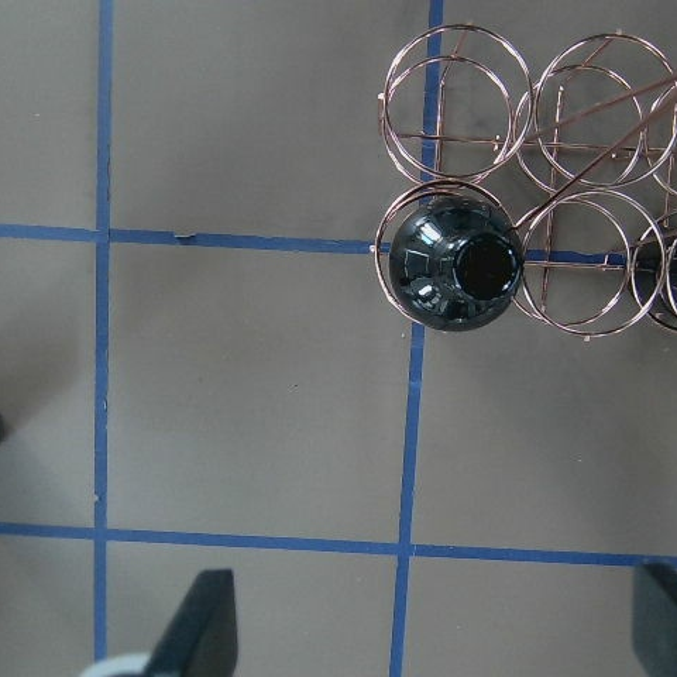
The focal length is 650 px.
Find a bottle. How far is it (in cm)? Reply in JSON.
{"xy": [454, 261], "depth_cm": 24.5}
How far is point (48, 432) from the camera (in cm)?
51.6
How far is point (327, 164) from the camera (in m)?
0.491
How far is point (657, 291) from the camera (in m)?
0.394
